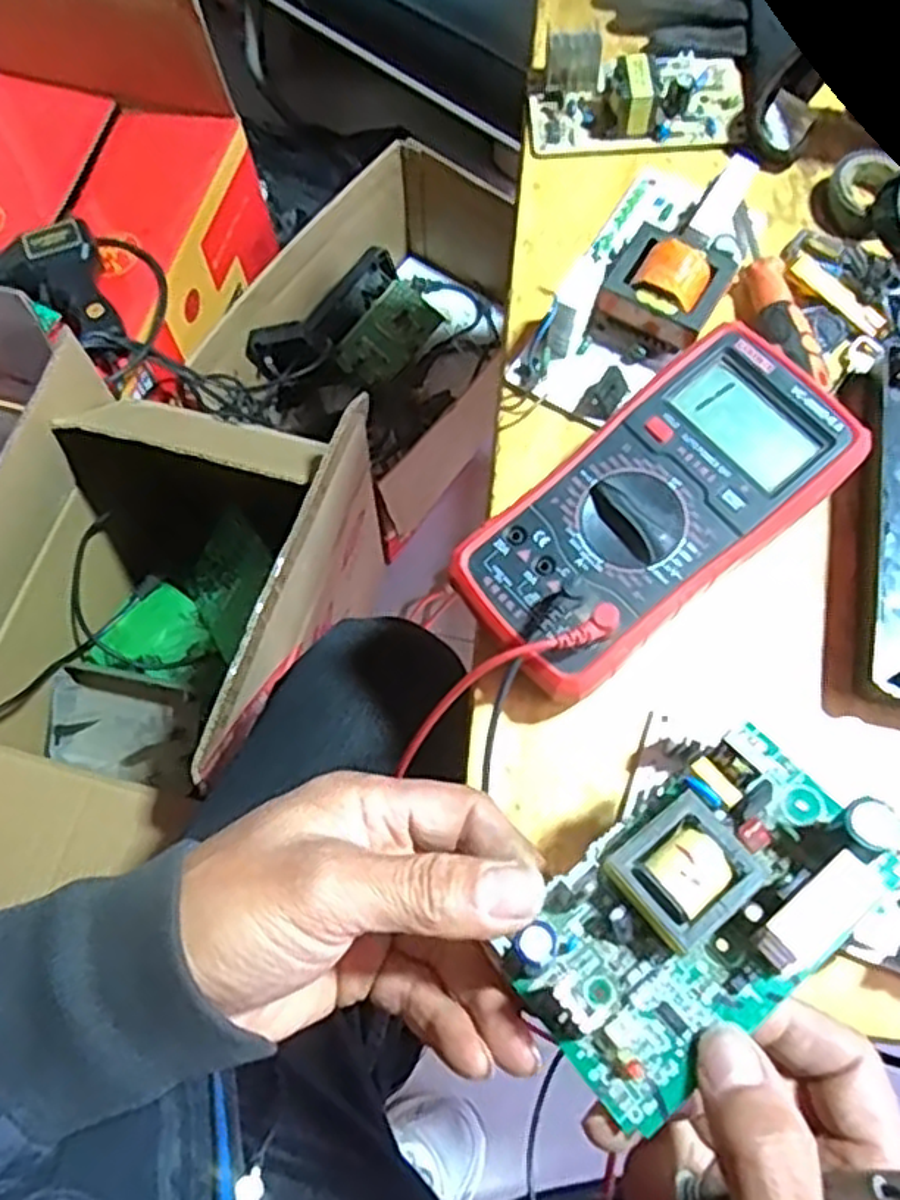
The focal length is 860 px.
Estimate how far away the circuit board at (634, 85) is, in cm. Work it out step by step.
Opposite edges: (528, 100), (741, 90)
True size ≈ 12.5 cm
Size in pixels = √((741 - 528)² + (100 - 90)²) = 213 px
Distance from the camera = focal length · true size / size in pixels = 860 · 12.5 / 213 = 50.5 cm
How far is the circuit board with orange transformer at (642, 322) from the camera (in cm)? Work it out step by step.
Opposite edges: (735, 154), (562, 413)
True size ≈ 16.3 cm
Size in pixels = √((735 - 562)² + (413 - 154)²) = 311 px
Distance from the camera = focal length · true size / size in pixels = 860 · 16.3 / 311 = 45.1 cm
